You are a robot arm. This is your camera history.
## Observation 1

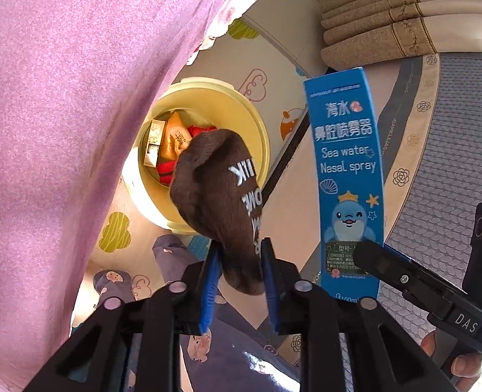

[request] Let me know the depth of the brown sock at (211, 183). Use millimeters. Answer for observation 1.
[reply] Roughly 96 mm.
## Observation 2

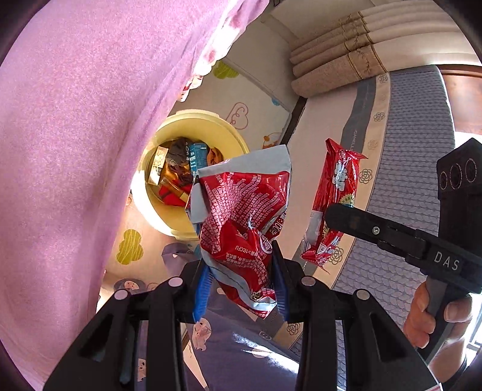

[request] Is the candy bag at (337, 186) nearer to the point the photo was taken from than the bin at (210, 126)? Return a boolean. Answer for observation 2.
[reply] True
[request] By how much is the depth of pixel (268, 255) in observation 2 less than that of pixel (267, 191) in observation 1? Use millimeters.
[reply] 633 mm.
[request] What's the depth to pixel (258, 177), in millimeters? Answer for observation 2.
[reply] Roughly 95 mm.
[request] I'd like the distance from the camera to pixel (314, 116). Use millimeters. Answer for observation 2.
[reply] Roughly 650 mm.
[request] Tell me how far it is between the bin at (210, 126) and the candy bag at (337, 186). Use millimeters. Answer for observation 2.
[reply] Roughly 376 mm.
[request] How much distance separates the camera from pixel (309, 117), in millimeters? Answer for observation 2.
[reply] Roughly 684 mm.
